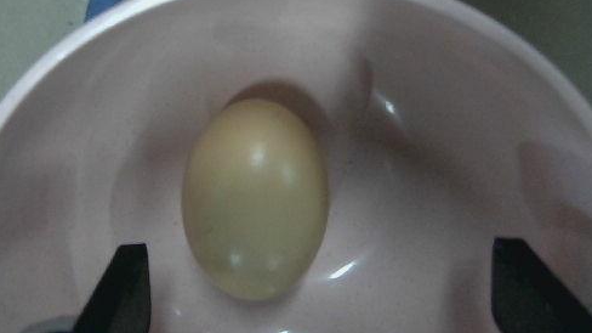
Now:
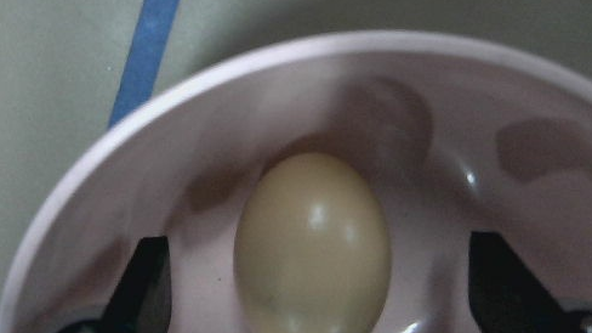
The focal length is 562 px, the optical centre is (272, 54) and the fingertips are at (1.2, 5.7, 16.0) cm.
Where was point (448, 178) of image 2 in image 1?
[385, 126]
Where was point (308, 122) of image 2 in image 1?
[255, 69]
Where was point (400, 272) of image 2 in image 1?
[336, 215]
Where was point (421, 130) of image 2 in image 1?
[362, 80]
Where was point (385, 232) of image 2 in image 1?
[323, 175]
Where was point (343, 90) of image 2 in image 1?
[286, 35]
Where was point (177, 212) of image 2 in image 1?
[132, 157]
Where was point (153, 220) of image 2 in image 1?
[107, 163]
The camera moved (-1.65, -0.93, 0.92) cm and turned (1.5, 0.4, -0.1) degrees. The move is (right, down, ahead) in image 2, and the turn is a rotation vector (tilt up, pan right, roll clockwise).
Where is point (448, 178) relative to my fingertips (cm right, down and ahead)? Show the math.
Match in image 1: (385, 126)
Lens distortion: small
Corrected for the turn = (385, 126) rotated by (-1.5, -0.4, 0.1) degrees = (381, 141)
Shift in x = 381 - 448 = -67 px
Pixels from centre = 381 - 272 = 109 px
Depth = (focal length * move right - pixels from centre * move ahead) / shift = (562 * (-1.65) - 109 * 0.92) / (-67) = (-927.3 - 100.28) / (-67) = -1027.58 / (-67) = 15.3 cm
Right of the camera = (x - centre x) * depth / focal length = (448 - 272) * 15.3 / 562 = 4.8 cm
Down from the camera = (y - centre y) * depth / focal length = (178 - 54) * 15.3 / 562 = 3.4 cm
From the fingertips = (right, down, depth) - fingertips = (4.8, 3.4, 15.3) - (1.2, 5.7, 16.0) = (3.6, -2.3, -0.7) cm
Between the fingers? no
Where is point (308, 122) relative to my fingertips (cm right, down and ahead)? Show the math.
Match in image 1: (255, 69)
Lens distortion: small
Corrected for the turn = (255, 69) rotated by (-1.5, -0.4, 0.1) degrees = (251, 84)
Shift in x = 251 - 308 = -57 px
Pixels from centre = 251 - 272 = -21 px
Depth = (focal length * move right - pixels from centre * move ahead) / shift = (562 * (-1.65) - (-21) * 0.92) / (-57) = (-927.3 - (-19.32)) / (-57) = -907.98 / (-57) = 15.9 cm
Right of the camera = (x - centre x) * depth / focal length = (308 - 272) * 15.9 / 562 = 1.0 cm
Down from the camera = (y - centre y) * depth / focal length = (122 - 54) * 15.9 / 562 = 1.9 cm
From the fingertips = (right, down, depth) - fingertips = (1.0, 1.9, 15.9) - (1.2, 5.7, 16.0) = (-0.2, -3.8, -0.1) cm
Between the fingers? no
